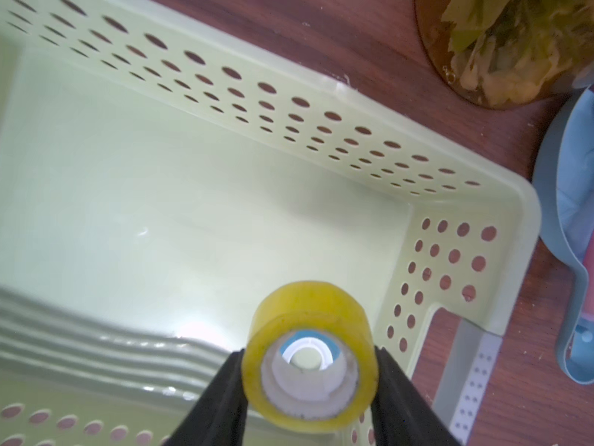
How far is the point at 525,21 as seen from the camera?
5.57 inches

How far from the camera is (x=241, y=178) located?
0.586ft

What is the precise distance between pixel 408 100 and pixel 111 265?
24.4 centimetres

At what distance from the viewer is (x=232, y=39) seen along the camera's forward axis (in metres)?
0.09

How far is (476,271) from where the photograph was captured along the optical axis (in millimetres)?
129

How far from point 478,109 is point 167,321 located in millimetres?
285

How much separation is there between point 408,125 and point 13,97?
0.23m

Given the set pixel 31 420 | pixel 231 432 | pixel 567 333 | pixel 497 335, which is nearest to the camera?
pixel 231 432

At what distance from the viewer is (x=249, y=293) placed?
0.603ft

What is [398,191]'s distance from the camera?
17.7 centimetres

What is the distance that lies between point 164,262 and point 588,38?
0.905 feet

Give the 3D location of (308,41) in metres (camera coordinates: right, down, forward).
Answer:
(0.008, -0.126, 0.187)

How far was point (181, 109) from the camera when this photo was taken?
0.17 m

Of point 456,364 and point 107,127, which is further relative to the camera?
point 107,127

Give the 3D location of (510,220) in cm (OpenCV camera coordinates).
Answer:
(10.3, -0.1, 12.0)

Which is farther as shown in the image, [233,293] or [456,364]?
[233,293]

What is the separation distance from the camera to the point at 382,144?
0.390 feet
